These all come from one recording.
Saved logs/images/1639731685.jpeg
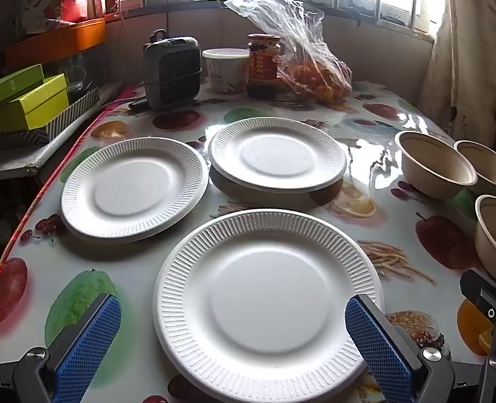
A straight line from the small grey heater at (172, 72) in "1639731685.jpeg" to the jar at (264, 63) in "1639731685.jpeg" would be 18 centimeters long.
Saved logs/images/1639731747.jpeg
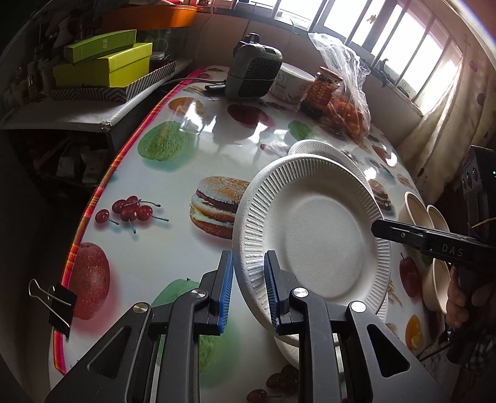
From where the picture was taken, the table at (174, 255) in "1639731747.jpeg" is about 17 centimeters away.
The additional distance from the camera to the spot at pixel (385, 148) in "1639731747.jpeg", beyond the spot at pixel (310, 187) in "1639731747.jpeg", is 33 centimeters.
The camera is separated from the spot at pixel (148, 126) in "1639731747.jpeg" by 25 centimeters.
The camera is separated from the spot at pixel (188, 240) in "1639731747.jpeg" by 18 centimeters.
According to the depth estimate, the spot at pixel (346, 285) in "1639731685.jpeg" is 20 centimeters from the camera.
